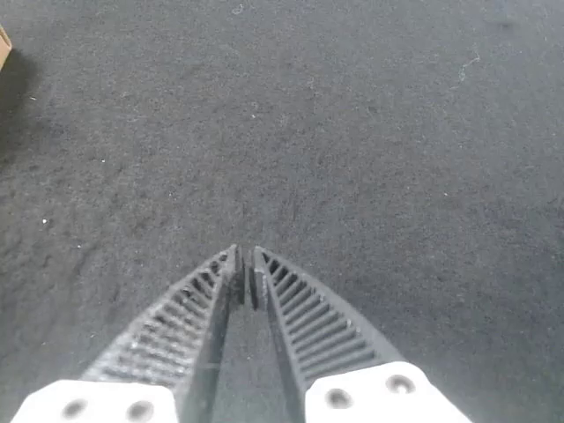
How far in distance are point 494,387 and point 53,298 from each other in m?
0.210

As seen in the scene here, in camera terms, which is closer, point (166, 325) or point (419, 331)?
point (166, 325)

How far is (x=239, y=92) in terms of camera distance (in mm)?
256

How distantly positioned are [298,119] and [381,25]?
0.351ft

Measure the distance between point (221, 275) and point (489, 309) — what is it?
0.144 m

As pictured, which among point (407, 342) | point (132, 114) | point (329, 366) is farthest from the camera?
point (132, 114)

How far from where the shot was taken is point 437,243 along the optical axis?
210mm

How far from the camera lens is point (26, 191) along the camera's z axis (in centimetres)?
22.0

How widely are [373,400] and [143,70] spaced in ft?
0.835

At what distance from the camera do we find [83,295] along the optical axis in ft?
0.637

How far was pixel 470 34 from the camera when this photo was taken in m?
0.285

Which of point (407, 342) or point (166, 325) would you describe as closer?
point (166, 325)

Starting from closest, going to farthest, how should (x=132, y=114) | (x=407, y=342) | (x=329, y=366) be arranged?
(x=329, y=366)
(x=407, y=342)
(x=132, y=114)

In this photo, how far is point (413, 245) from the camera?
0.210 meters

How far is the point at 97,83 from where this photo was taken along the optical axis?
0.258m

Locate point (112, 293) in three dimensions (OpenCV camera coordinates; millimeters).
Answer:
(-86, 40, 195)

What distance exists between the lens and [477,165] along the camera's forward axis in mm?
233

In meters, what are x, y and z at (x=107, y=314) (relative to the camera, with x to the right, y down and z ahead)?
(-0.086, 0.049, 0.190)

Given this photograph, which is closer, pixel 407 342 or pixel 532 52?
pixel 407 342

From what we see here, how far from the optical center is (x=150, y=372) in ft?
0.276

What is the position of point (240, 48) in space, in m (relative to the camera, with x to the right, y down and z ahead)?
(-0.034, -0.113, 0.275)

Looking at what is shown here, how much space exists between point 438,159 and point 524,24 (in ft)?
0.482

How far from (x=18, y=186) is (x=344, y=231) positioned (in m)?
0.181
